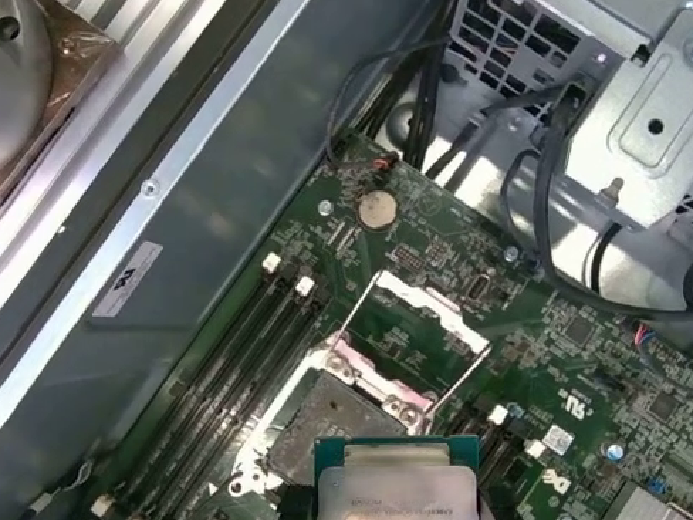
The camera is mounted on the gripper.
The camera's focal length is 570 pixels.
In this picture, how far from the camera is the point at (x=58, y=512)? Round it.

About 11 in from the camera.

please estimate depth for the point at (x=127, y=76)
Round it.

About 13 in from the camera.

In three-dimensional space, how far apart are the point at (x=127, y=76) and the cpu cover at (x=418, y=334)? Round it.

Looks like 9 in.

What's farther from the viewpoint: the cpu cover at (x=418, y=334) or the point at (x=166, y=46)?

That's the point at (x=166, y=46).

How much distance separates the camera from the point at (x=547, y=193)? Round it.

Roughly 9 in.

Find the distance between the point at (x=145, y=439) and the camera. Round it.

The depth is 11 in.

